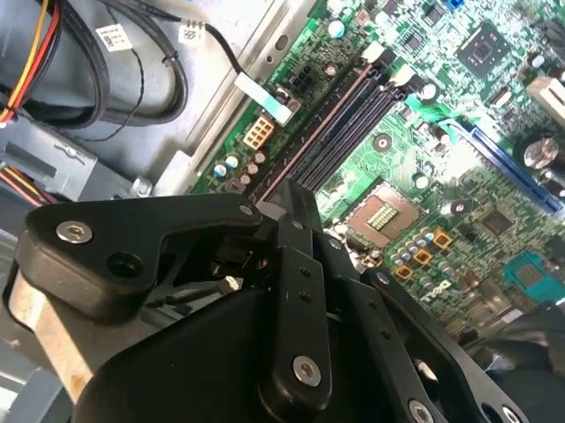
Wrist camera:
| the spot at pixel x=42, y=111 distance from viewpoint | 19.7 centimetres. |
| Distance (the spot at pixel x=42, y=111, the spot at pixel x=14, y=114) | 2.9 centimetres. |
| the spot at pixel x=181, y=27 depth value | 18.1 centimetres. |
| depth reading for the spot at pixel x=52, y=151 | 18.3 centimetres. |
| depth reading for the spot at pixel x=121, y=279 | 6.5 centimetres. |
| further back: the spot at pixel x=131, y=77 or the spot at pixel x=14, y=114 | The spot at pixel x=131, y=77. |
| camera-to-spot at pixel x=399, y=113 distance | 21.0 centimetres. |
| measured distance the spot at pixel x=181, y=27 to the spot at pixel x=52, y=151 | 9.4 centimetres. |
